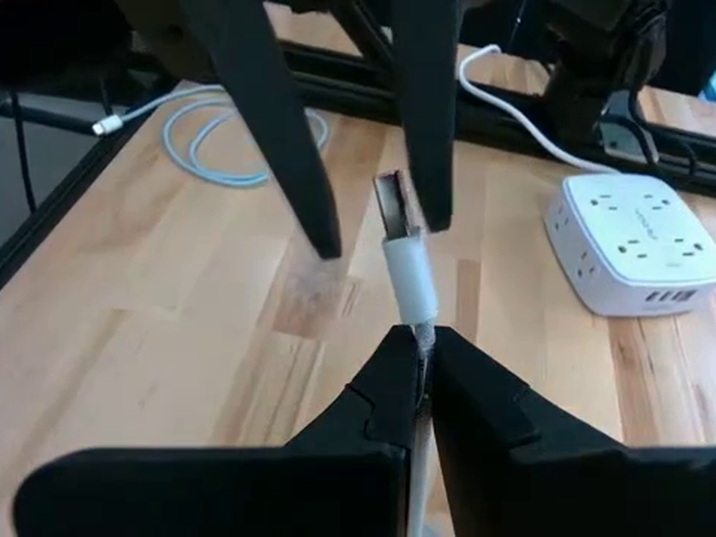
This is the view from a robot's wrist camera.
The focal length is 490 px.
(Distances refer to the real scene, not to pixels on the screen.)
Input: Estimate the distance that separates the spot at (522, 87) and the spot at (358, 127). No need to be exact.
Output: 19 cm
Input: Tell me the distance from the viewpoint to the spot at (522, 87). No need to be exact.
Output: 50 cm
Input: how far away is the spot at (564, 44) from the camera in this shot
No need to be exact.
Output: 39 cm
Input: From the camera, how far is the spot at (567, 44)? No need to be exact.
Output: 38 cm
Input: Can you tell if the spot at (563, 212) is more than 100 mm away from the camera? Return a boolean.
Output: True
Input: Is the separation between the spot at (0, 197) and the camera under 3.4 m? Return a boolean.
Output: True
